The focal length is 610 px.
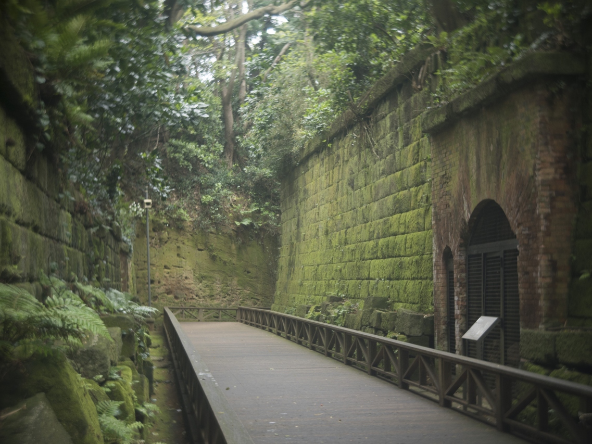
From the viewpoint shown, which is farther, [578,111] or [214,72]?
[214,72]

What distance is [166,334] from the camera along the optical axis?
16.5 metres

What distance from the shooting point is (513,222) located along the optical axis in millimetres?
6565

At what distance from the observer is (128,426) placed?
4636 millimetres

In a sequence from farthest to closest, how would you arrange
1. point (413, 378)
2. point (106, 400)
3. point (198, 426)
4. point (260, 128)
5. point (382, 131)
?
point (260, 128), point (382, 131), point (413, 378), point (198, 426), point (106, 400)

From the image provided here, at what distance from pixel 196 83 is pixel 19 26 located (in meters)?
6.12

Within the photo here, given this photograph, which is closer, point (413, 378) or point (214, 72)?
point (413, 378)

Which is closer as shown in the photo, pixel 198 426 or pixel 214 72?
pixel 198 426

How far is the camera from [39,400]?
10.0 feet

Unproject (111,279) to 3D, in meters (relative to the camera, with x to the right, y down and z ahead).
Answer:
(-3.35, 1.04, 11.12)

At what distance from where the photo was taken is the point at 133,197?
1876 centimetres

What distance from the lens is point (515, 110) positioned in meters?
6.52

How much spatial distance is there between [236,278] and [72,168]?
646 inches

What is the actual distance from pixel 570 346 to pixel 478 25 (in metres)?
4.25

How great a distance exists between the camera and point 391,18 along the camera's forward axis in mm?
11898

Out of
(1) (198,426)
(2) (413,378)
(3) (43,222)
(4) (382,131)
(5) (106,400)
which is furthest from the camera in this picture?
(4) (382,131)

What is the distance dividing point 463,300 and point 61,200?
16.7 ft

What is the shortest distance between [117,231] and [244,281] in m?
11.0

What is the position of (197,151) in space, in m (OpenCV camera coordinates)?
(-3.73, -2.69, 23.18)

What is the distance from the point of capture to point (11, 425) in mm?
2740

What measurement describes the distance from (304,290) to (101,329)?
14.0 meters

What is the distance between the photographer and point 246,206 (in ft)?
77.3

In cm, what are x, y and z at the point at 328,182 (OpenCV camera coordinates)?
(86, -103, 1611)
